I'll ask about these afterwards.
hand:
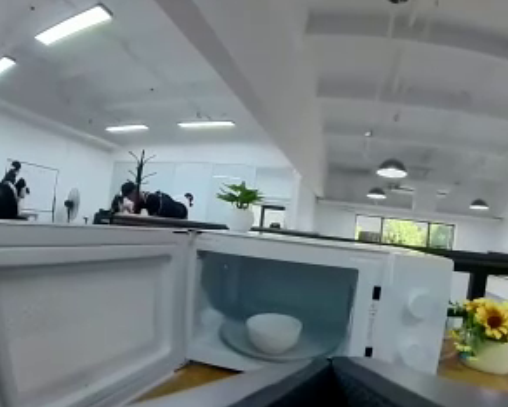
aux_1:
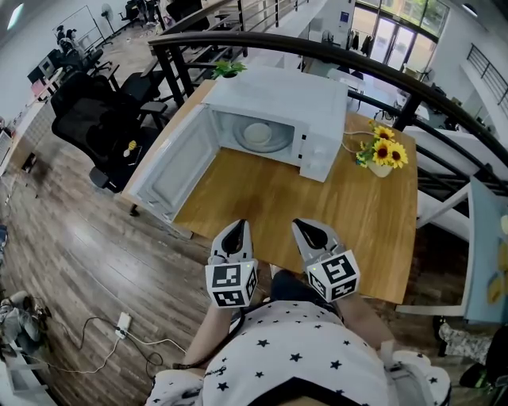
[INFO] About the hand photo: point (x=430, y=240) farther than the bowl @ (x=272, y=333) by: 4.54 m.
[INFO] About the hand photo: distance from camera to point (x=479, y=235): 4.67 m.
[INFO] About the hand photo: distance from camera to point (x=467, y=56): 2.58 m.
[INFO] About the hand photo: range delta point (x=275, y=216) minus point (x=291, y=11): 2.73 m.
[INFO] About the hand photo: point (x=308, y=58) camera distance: 3.62 m.
